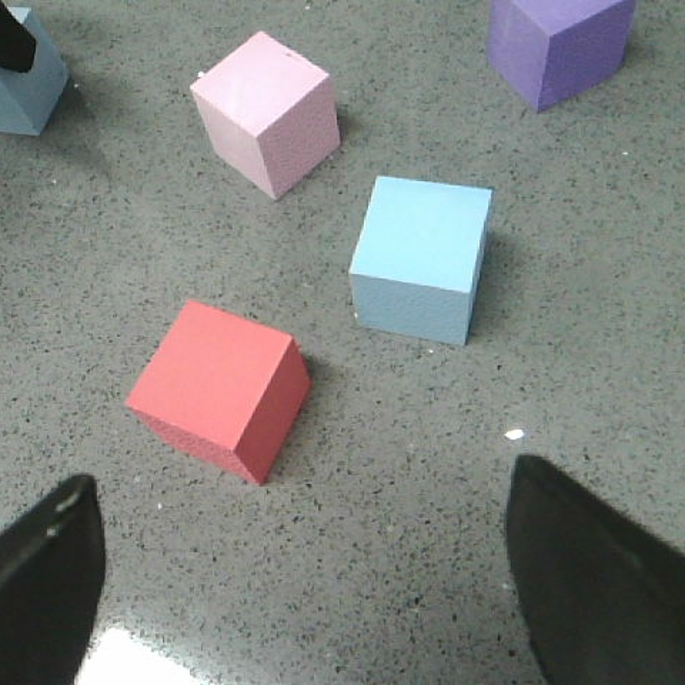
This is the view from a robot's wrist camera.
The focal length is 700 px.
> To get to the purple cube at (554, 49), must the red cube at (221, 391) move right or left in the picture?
Right.
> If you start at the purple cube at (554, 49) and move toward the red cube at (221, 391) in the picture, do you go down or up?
Down.
